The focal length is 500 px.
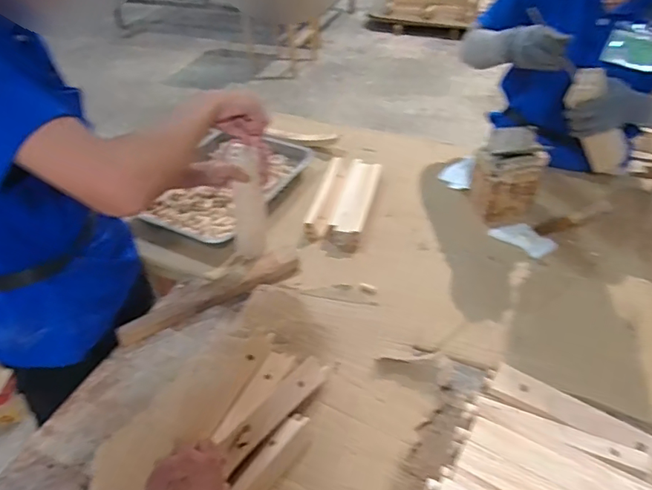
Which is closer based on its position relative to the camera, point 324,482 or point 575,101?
point 324,482

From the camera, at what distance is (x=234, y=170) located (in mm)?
824

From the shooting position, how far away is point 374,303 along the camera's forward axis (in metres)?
0.912

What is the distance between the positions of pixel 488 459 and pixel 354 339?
14.05 inches

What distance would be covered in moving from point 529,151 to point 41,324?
3.101 feet

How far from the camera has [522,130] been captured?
974 millimetres

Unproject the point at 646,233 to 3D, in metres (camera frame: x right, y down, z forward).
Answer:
(0.665, -0.024, 1.024)

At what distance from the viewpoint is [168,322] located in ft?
2.902

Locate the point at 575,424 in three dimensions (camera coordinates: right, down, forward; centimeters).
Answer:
(35.0, 25.1, 69.7)

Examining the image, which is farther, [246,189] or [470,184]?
[470,184]

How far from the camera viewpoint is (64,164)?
20.61 inches

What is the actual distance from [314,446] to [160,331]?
350 millimetres

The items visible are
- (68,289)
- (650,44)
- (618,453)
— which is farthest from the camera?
(650,44)

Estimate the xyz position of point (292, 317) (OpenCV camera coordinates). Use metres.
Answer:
(-0.059, 0.127, 0.877)

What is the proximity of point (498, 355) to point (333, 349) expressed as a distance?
0.272 m

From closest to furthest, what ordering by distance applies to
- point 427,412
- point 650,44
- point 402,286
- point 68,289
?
1. point 427,412
2. point 68,289
3. point 402,286
4. point 650,44

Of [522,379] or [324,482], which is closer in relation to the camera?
[324,482]

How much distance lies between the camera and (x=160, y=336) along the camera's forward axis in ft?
2.845

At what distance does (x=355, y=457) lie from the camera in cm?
68.5

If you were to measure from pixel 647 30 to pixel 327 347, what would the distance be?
0.931 m

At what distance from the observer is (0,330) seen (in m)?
0.809

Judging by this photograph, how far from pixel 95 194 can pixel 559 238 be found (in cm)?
88.0

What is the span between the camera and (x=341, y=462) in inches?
26.88
